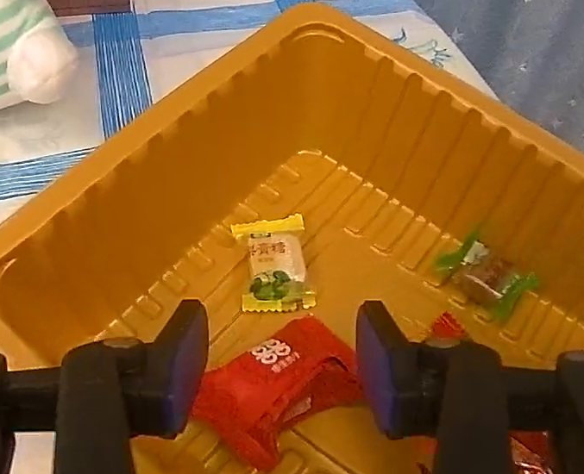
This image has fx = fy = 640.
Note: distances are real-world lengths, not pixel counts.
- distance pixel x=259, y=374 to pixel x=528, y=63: 0.564 metres
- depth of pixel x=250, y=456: 0.228 metres
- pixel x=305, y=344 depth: 0.245 metres
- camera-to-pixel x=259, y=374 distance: 0.232 metres
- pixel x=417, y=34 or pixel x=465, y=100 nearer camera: pixel x=465, y=100
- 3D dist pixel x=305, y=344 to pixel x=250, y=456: 0.048 metres
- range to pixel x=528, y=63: 0.663 metres
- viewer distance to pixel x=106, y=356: 0.097 metres
